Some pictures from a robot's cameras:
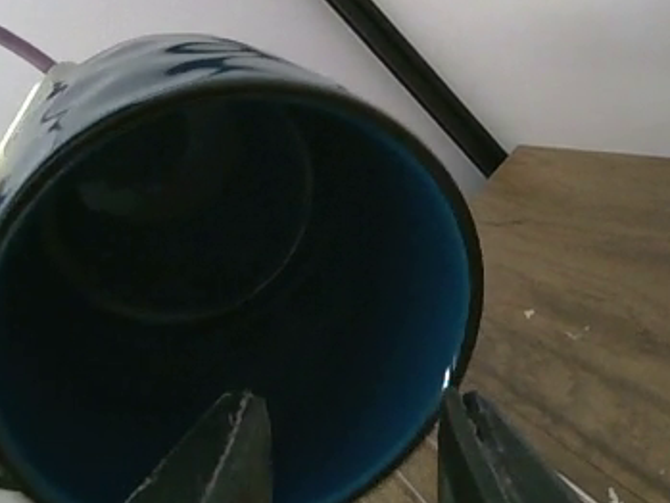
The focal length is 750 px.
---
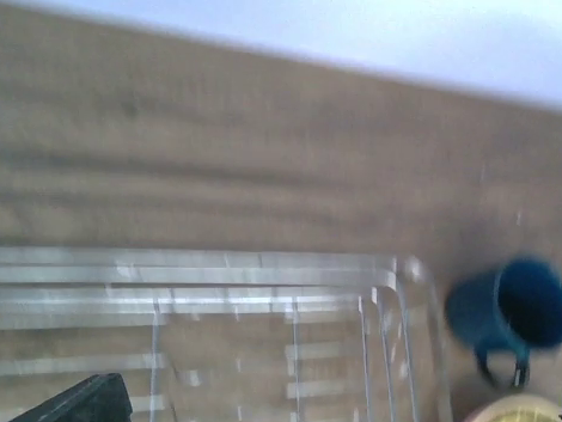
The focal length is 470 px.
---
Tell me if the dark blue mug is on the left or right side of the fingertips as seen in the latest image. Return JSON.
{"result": "right"}
